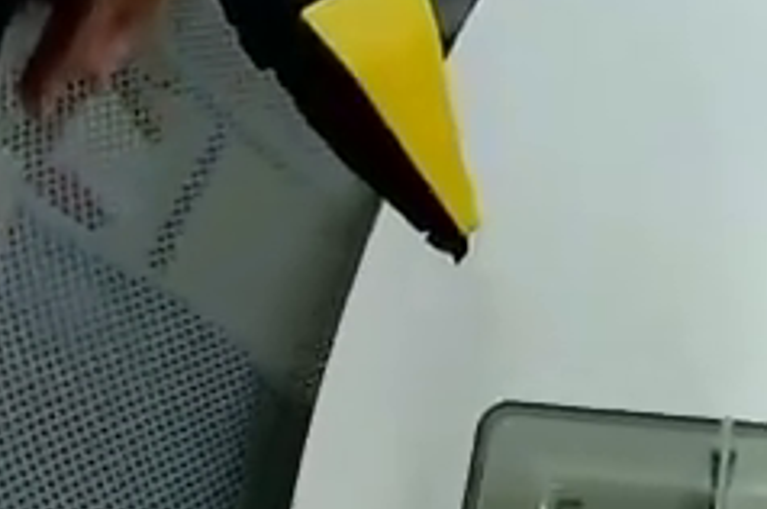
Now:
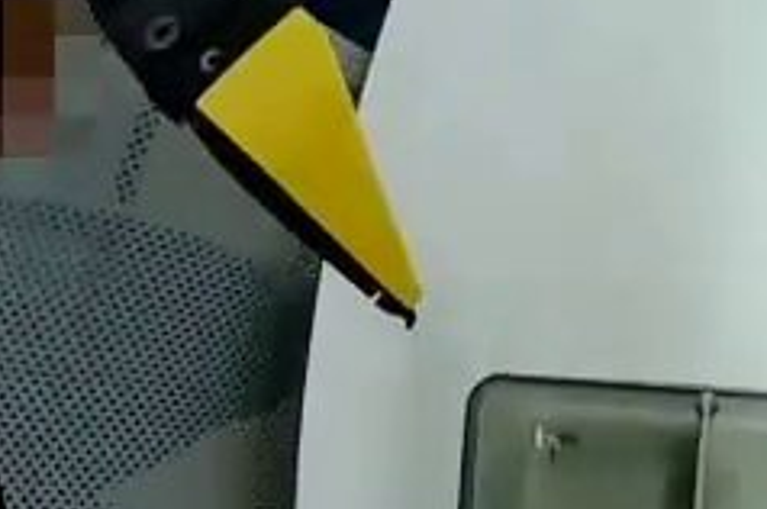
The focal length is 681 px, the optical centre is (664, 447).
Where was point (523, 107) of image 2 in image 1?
[549, 191]
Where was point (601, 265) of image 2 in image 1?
[617, 337]
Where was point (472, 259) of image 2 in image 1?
[489, 325]
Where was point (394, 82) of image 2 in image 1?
hidden
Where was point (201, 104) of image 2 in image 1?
[306, 15]
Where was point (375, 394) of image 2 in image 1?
[377, 448]
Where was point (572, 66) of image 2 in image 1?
[597, 157]
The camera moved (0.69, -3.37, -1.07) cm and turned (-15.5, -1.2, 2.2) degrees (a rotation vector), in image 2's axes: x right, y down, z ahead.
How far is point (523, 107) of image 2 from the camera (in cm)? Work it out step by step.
Match in image 1: (549, 191)
Lens distortion: too large to triangulate
Depth by eye: about 21.5 cm
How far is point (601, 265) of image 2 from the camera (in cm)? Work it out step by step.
Match in image 1: (617, 337)
Lens distortion: small
Without the rotation = (617, 337) rotated by (15.5, 1.2, -2.2) degrees = (620, 136)
Shift in y = 136 - 265 = -129 px
Pixels from centre = 136 - 447 = -311 px
Depth = (focal length * move down - pixels from centre * move ahead) / shift = (681 * (-3.37) - (-311) * (-1.07)) / (-129) = (-2294.97 - 332.77) / (-129) = -2627.74 / (-129) = 20.4 cm
